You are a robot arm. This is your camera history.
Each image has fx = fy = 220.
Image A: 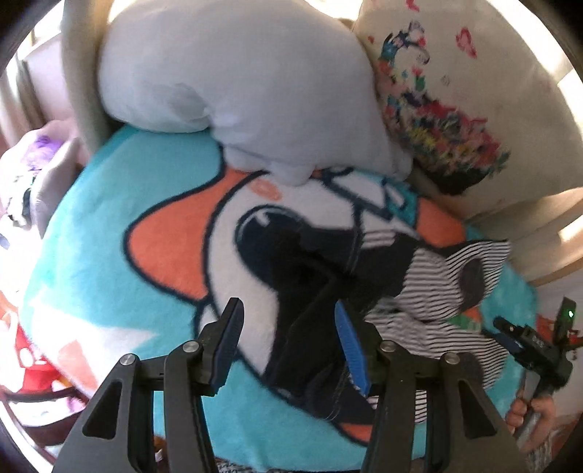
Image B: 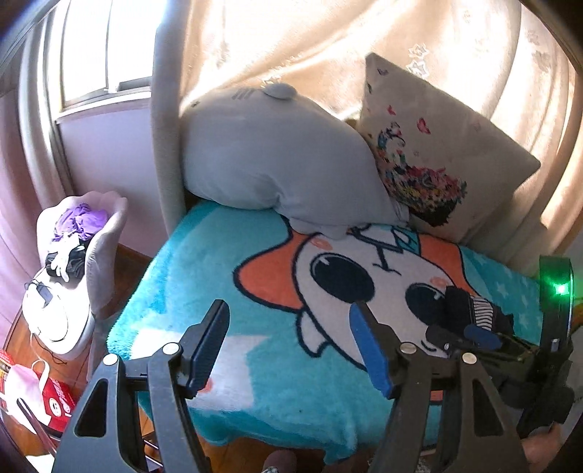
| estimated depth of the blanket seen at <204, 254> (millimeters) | 320 |
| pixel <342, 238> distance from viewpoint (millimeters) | 400 |
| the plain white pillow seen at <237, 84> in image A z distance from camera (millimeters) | 162 |
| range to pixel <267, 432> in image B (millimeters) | 189 |
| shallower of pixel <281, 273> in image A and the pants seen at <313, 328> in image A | pants seen at <313, 328> in image A |
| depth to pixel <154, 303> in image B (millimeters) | 255 |
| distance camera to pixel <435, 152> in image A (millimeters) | 211 |
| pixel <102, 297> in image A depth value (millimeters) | 153 |
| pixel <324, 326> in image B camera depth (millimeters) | 278 |
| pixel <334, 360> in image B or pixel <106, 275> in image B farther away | pixel <106, 275> in image B |
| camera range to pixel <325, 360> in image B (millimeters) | 247 |
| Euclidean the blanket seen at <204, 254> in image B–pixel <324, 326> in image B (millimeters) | 201 |
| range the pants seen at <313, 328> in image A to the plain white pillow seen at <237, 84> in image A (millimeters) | 220 |
